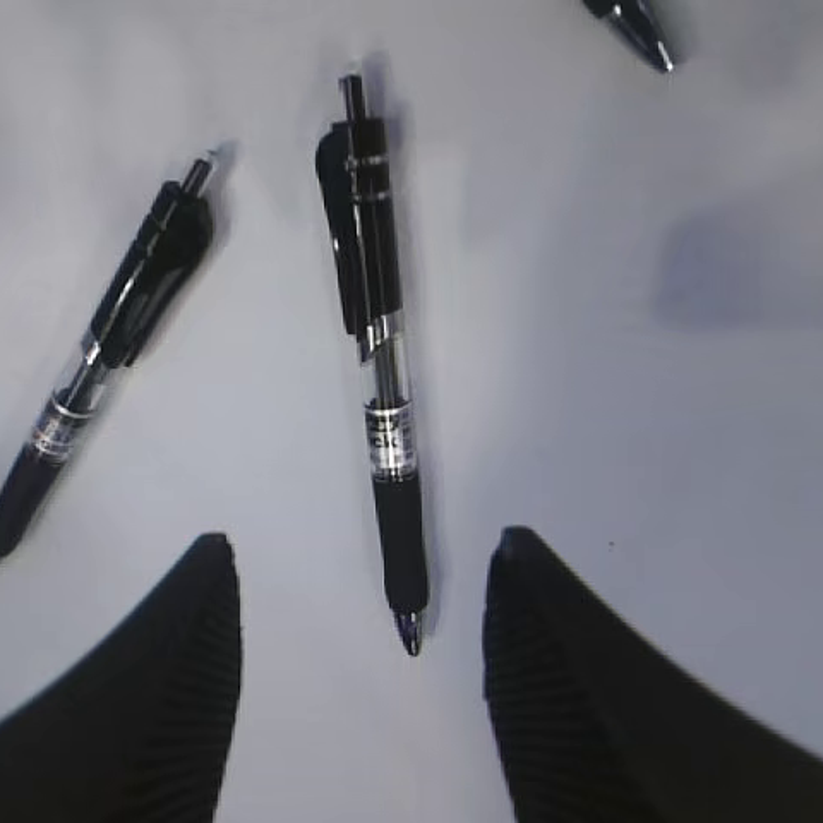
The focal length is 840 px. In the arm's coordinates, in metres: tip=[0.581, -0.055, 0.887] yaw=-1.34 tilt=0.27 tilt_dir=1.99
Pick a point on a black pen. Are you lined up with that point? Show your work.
Black pen: at (642, 33)
Going straight down, the gripper lands at: (448, 320)
Gap right in the picture: about 0.034 m
Gap up in the picture: about 0.064 m
Picture right, in the arm's axes = (cos(yaw), sin(yaw)) = (cos(-1.34), sin(-1.34)) = (0.229, -0.973)
Picture up, in the arm's axes = (-sin(yaw), cos(yaw)) = (0.973, 0.229)
Move = gap right * picture right + gap up * picture up = 0.034 * (0.229, -0.973) + 0.064 * (0.973, 0.229) = (0.070, -0.018) m
Target = tip + move = (0.581, -0.055) + (0.070, -0.018) = (0.651, -0.073) m
Length of the move = sqrt(0.070^2 + (-0.018)^2) = 0.072 m
Lined up (within 0.02 m)? 0.072 >= 0.02, so no
